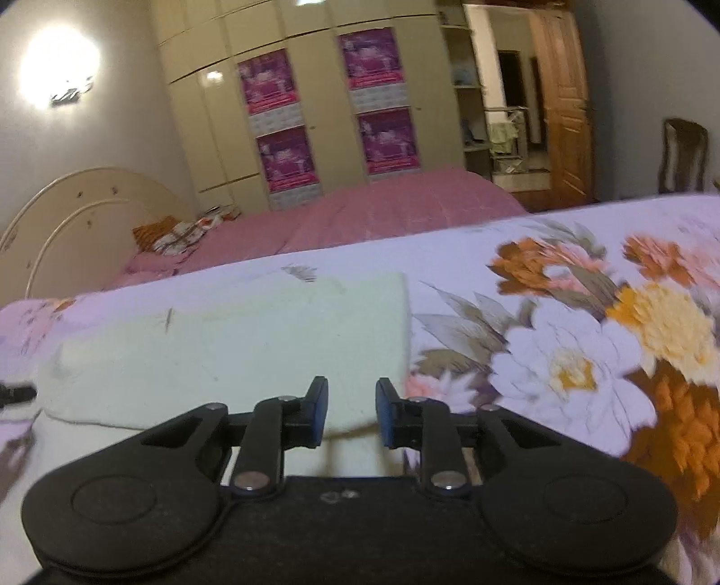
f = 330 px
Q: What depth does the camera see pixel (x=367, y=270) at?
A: Approx. 35.1 cm.
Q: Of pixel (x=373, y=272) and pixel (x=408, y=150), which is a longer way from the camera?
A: Pixel (x=408, y=150).
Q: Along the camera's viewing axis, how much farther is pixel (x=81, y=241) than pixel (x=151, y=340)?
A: Approx. 86.1 cm.
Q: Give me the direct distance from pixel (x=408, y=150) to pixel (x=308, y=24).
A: Approx. 120.7 cm.
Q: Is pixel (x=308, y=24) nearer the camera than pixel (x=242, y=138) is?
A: Yep.
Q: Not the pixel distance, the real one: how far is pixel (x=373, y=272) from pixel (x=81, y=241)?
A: Approx. 158.2 cm.
